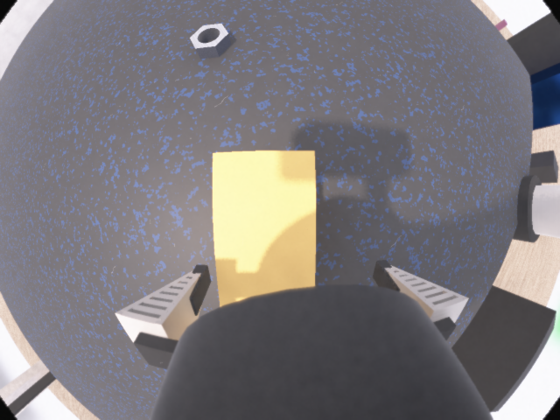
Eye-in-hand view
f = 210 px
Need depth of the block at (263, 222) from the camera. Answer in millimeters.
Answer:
98
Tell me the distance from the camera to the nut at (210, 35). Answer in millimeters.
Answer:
115
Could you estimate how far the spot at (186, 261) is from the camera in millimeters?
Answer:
126
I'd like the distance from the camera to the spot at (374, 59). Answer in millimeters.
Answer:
125
